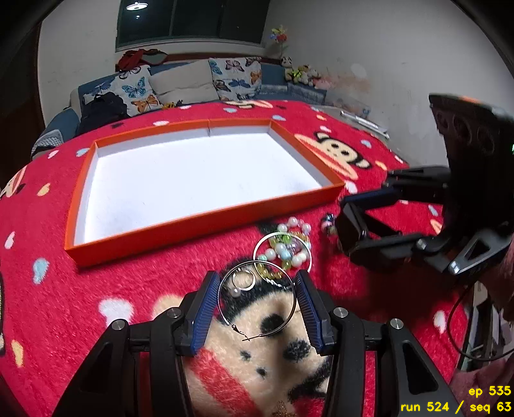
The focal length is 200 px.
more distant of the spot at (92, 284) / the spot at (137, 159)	The spot at (137, 159)
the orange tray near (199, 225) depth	15.6 centimeters
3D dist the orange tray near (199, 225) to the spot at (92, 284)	11.2 centimeters
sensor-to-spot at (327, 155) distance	33.4 centimeters
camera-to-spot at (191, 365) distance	10.1 centimeters
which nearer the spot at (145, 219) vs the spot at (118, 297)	The spot at (118, 297)
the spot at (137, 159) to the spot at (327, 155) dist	31.5 centimeters
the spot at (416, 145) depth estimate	132.1 centimeters
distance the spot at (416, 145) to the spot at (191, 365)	214.0 centimeters
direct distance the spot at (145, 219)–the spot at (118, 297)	7.9 centimeters
